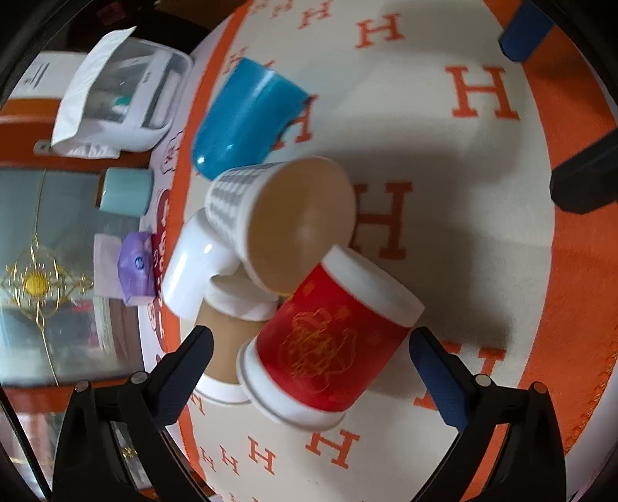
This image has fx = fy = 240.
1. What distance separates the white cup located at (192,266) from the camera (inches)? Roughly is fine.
7 in
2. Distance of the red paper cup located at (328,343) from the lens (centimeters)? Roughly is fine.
9 cm
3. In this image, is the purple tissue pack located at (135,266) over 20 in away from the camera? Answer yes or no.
no
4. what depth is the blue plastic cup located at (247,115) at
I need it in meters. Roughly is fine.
0.15 m
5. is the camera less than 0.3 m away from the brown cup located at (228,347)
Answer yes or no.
yes
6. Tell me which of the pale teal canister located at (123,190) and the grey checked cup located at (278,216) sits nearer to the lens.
the grey checked cup
